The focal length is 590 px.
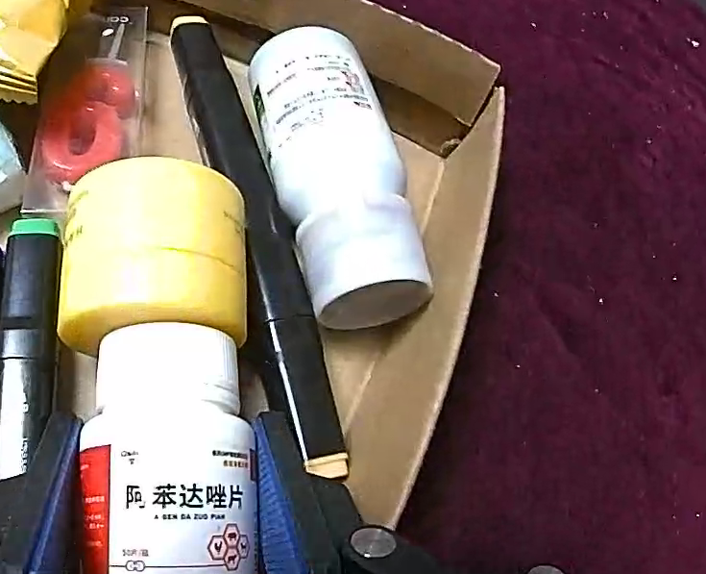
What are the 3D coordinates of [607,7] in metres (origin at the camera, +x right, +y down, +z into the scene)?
(0.154, -0.148, 0.286)

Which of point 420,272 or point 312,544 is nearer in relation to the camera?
point 312,544

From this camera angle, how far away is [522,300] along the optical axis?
175mm

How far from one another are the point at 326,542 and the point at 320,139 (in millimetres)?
91

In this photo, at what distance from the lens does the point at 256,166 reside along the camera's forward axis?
0.480 ft

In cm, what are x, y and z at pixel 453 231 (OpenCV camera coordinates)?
(2.6, -1.4, 14.9)

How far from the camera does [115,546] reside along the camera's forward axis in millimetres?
85

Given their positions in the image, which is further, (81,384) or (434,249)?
(434,249)

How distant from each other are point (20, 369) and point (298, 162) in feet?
0.257

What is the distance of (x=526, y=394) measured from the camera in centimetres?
16.2

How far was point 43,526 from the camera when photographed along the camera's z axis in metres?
0.072

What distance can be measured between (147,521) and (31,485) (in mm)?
20

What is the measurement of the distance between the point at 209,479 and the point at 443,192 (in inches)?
4.36

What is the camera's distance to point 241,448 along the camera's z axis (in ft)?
0.332

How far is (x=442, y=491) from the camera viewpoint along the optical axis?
142mm

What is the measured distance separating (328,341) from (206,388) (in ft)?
0.164

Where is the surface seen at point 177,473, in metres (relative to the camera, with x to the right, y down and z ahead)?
(-0.028, 0.031, 0.091)

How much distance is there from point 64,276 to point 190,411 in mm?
38

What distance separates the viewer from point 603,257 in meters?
0.195

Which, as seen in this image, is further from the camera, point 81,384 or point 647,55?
point 647,55

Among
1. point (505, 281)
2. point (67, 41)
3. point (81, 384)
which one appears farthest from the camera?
point (505, 281)

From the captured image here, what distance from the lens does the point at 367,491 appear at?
0.112m

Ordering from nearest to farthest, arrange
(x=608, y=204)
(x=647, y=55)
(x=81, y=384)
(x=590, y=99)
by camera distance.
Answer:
(x=81, y=384)
(x=608, y=204)
(x=590, y=99)
(x=647, y=55)
